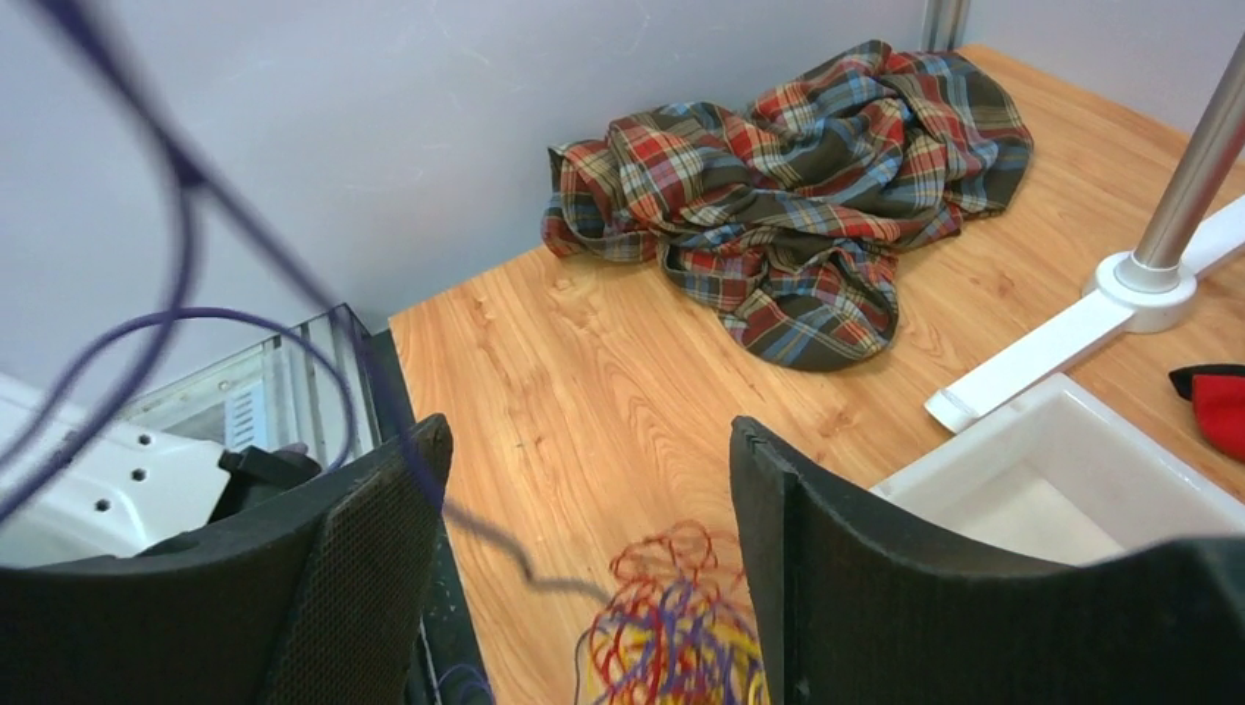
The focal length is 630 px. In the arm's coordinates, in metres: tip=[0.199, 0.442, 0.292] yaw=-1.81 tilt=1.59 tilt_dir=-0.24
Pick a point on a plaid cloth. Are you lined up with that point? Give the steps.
Plaid cloth: pixel (775, 197)
Going straight down, the gripper lands at: (704, 702)
Offset right in the picture ~ 0.092 m
Offset up in the picture ~ 0.334 m
Picture right, in the arm's axes = (cos(yaw), sin(yaw)) = (cos(-1.81), sin(-1.81)) = (-0.237, -0.972)
Picture up, in the arm's axes = (-sin(yaw), cos(yaw)) = (0.972, -0.237)
Move = offset right * picture right + offset up * picture up = 0.092 * (-0.237, -0.972) + 0.334 * (0.972, -0.237) = (0.303, -0.169) m
Target = tip + move = (0.199, 0.442) + (0.303, -0.169) = (0.502, 0.273) m
Distance to move = sqrt(0.303**2 + (-0.169)**2) = 0.347 m
Lined up (within 0.02 m)? 0.347 >= 0.02, so no
